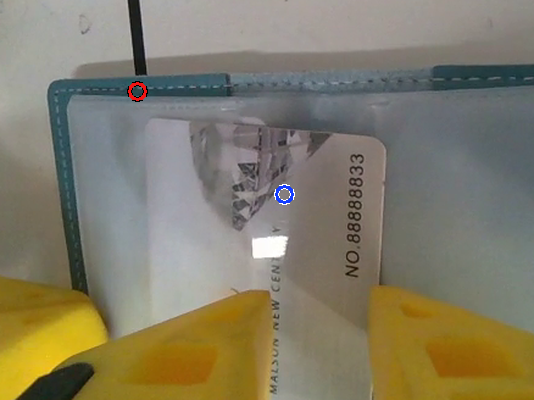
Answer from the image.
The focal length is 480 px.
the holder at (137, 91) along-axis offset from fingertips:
47 mm
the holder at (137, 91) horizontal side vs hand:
Left
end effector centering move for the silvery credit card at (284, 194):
Left by 7 mm; up by 18 mm
